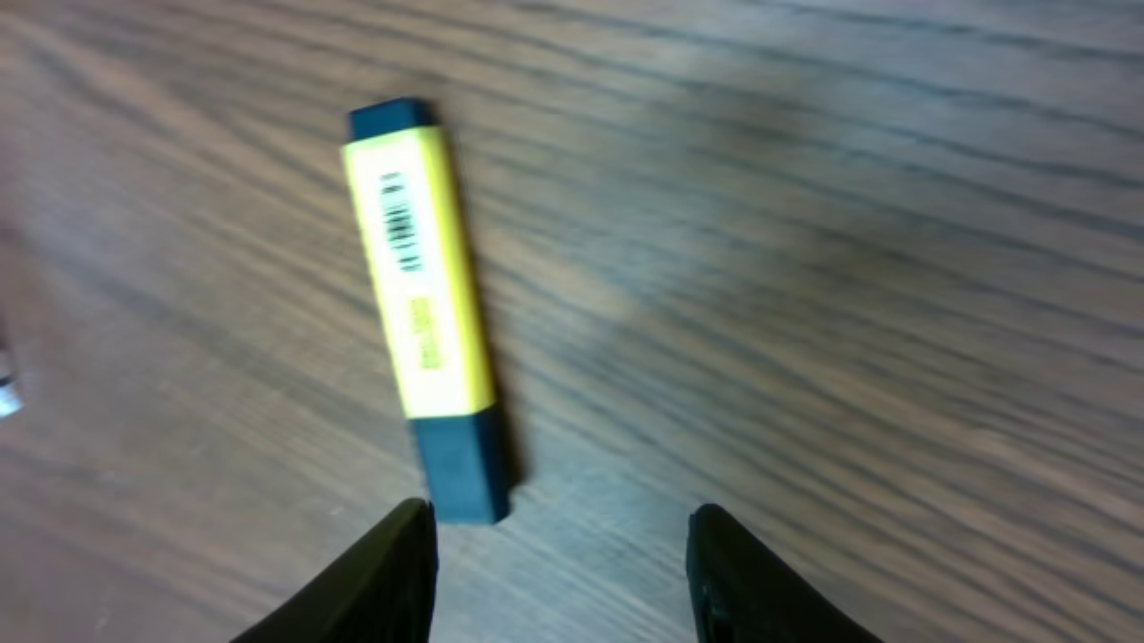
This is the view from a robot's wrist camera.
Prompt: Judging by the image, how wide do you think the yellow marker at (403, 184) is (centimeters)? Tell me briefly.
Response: To fit around the yellow marker at (403, 184), the fingers should spread 2.5 centimeters.

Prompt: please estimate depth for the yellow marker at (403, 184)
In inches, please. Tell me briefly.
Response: The depth of the yellow marker at (403, 184) is 5.7 inches.

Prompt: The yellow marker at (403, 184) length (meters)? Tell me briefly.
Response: The object referred to as the yellow marker at (403, 184) is roughly 0.114 meters long.

